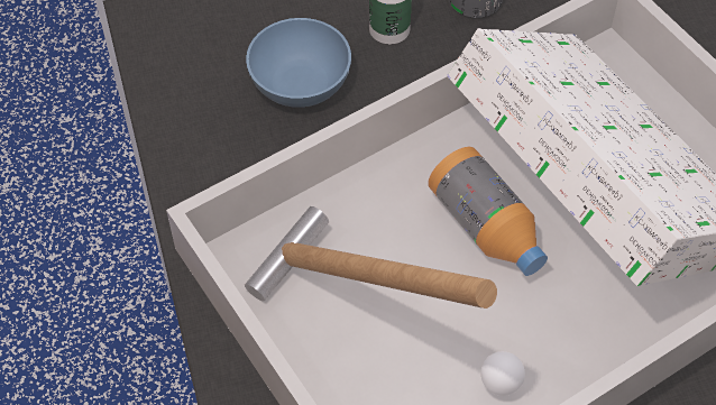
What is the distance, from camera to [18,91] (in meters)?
2.623

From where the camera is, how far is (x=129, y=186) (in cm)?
248.7

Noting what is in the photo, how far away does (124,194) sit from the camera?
247.6 cm

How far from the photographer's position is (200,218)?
4.232 ft

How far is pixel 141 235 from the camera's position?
2.423 m

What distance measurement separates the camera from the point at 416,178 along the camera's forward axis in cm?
137.8

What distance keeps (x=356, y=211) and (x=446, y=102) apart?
16.6 centimetres

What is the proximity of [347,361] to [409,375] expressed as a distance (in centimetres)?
6.3

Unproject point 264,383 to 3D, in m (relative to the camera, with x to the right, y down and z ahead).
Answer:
(-0.093, 0.179, 1.244)

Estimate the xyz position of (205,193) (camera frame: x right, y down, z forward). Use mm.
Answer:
(-156, -9, 1280)

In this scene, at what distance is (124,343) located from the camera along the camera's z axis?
7.519ft

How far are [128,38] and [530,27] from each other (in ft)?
1.568

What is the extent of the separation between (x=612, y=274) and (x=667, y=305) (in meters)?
0.064

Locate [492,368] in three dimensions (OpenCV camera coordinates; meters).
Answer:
(0.129, 0.159, 1.207)

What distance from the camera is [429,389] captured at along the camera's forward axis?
1.237 metres

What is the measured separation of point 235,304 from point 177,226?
0.110 metres

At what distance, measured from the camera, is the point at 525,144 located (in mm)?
1264
